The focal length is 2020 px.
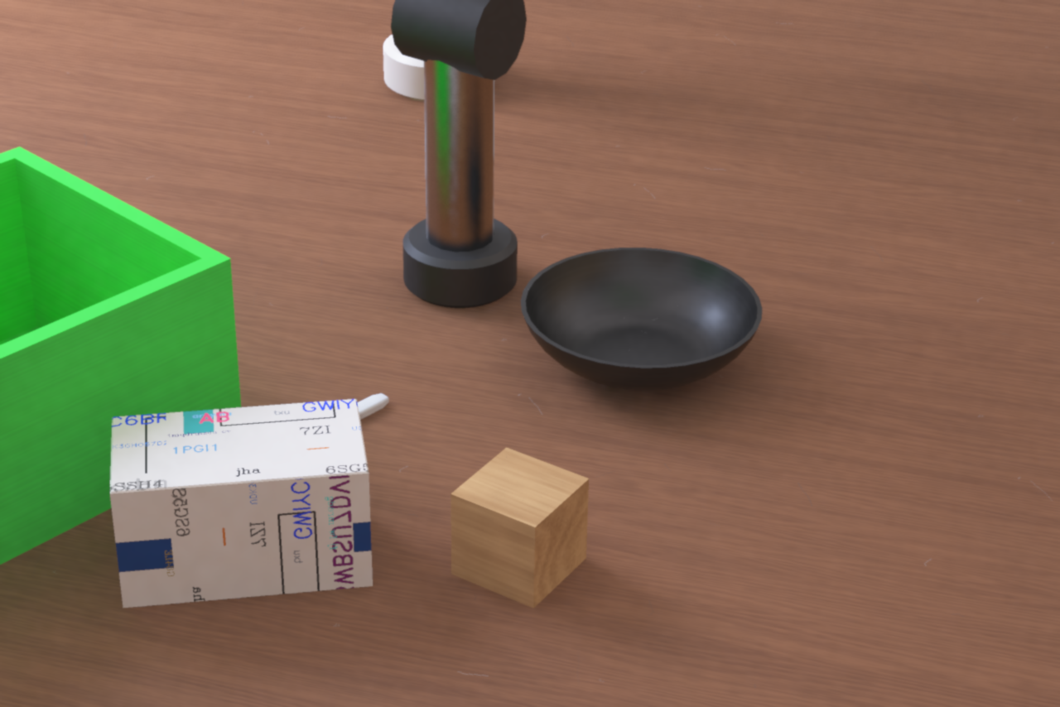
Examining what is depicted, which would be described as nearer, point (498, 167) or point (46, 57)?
point (498, 167)

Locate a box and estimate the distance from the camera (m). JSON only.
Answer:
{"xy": [240, 502], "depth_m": 1.013}

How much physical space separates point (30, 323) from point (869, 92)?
27.59 inches

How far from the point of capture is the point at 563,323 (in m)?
1.26

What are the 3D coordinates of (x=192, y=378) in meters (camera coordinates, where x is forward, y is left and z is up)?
(1.119, 0.187, -0.014)

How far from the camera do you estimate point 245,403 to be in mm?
1203

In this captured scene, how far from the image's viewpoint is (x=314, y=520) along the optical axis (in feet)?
3.36

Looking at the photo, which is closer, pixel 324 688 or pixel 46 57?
pixel 324 688

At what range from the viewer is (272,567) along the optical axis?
1036 millimetres

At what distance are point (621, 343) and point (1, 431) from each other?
401 millimetres

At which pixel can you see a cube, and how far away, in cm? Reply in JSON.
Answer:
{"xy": [519, 526], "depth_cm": 101.9}

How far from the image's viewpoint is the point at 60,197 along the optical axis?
1190mm

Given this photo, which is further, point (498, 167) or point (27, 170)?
point (498, 167)

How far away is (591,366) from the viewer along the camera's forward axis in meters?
1.18

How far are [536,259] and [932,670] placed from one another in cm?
46.4

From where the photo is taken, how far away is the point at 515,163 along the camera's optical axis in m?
1.49

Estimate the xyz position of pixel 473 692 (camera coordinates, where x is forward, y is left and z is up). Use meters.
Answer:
(0.984, 0.028, -0.165)

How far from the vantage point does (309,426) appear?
1050 millimetres

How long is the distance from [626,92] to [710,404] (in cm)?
45.7
